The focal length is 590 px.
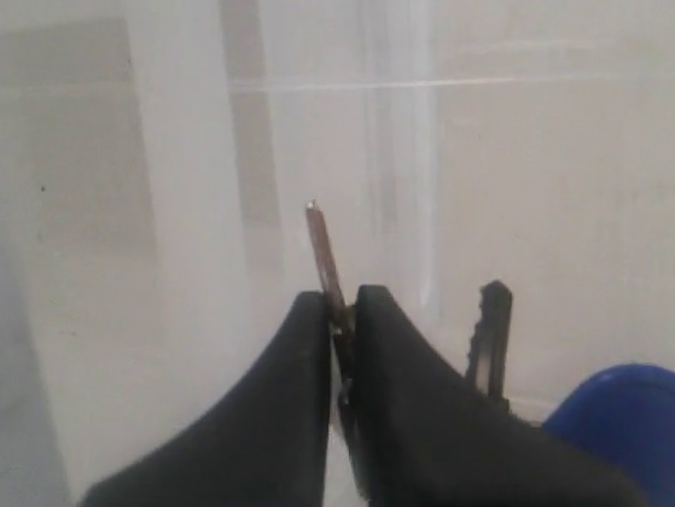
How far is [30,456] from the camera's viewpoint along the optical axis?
13.49 inches

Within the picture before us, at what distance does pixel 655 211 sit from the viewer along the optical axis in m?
0.24

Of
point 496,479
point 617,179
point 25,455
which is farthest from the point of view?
point 25,455

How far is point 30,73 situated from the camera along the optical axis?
1.215ft

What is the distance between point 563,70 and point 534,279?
0.09m

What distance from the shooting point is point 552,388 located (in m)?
0.28

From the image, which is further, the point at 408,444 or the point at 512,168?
the point at 512,168

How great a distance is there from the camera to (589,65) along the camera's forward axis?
0.23 m

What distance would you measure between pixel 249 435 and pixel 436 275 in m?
0.21

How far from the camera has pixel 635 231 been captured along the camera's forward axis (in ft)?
0.79

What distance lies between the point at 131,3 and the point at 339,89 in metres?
0.14

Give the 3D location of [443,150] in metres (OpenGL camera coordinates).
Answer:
(0.048, 0.047, -0.267)

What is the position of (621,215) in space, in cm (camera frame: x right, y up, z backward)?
(11.4, 1.6, -24.2)

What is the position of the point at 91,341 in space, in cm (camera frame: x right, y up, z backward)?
(-15.5, -5.5, -37.9)

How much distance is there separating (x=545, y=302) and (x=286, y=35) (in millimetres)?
174

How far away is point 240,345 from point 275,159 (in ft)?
0.39

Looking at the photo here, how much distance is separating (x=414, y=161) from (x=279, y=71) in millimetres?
83

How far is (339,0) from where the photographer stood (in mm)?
271

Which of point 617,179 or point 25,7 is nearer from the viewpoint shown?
point 617,179

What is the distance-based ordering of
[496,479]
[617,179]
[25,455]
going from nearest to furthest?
1. [496,479]
2. [617,179]
3. [25,455]

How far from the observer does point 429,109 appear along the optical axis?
0.27 metres

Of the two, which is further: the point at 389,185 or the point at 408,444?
the point at 389,185

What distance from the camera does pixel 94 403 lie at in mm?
374
